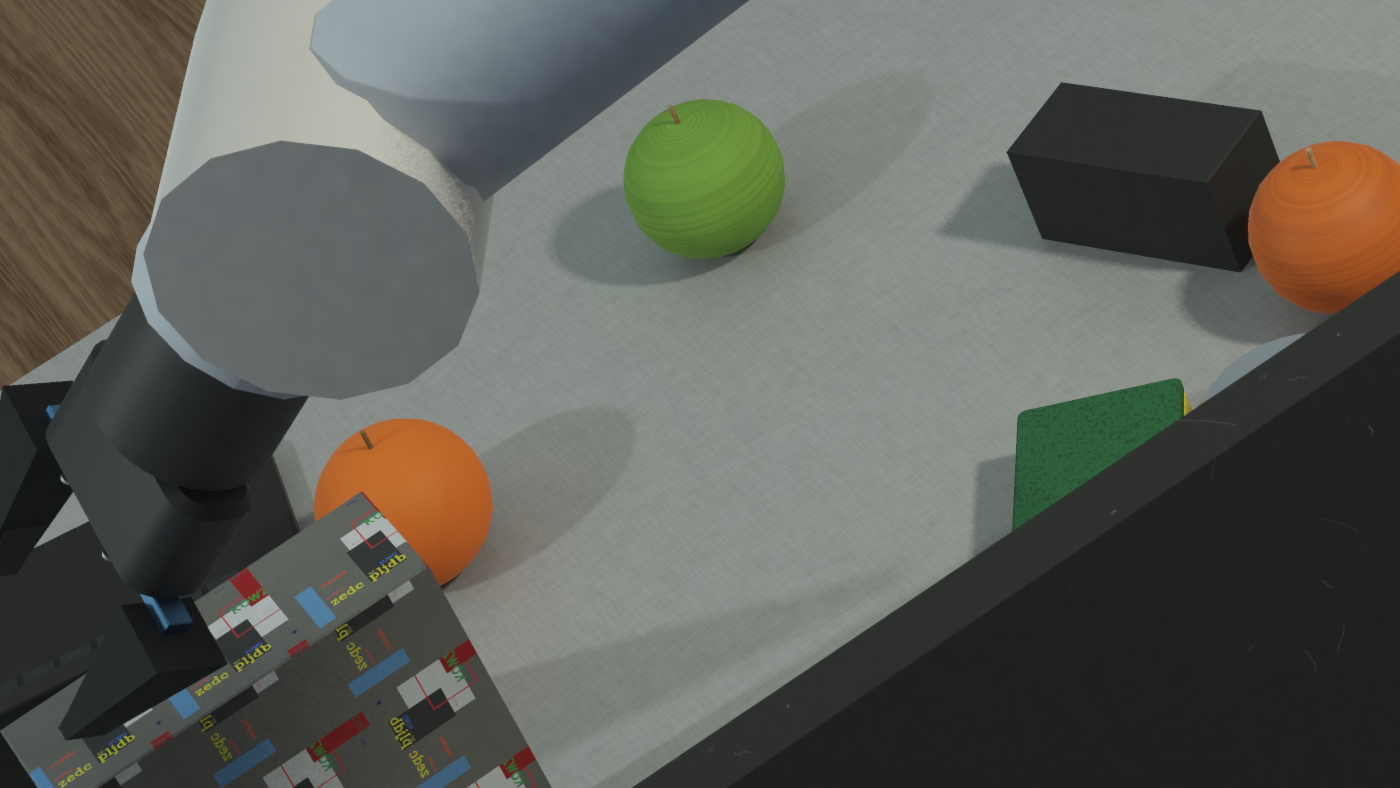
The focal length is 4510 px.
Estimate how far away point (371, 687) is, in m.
1.756
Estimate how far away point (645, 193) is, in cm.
212.3
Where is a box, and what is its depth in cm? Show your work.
Location: (1144, 174)
Endpoints: (1008, 150), (1255, 192)
Apparent span = sqrt((1255 - 1008)^2 + (192 - 150)^2) = 251 px
True span ≈ 11.6 cm
Depth = focal length * true span / apparent span = 4510 * 11.6 / 251 = 208.4 cm
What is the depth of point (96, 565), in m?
2.136
